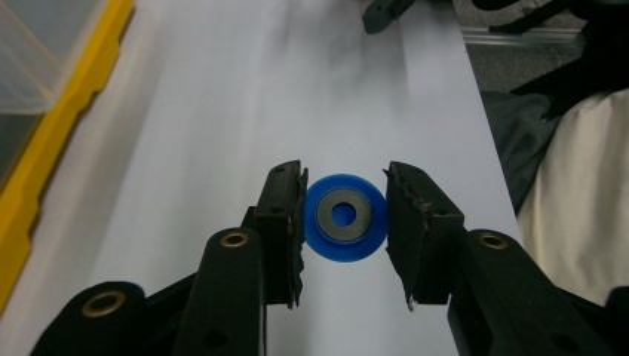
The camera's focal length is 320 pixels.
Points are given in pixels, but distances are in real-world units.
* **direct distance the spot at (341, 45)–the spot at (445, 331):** 25.3 centimeters
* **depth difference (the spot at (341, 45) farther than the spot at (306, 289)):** 10.8 centimeters
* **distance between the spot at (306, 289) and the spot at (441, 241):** 14.3 centimeters
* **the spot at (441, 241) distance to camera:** 7.1 centimeters
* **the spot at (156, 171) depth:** 24.2 centimeters
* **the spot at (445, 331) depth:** 18.6 centimeters
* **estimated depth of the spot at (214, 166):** 24.3 centimeters
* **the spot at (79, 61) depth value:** 26.5 centimeters
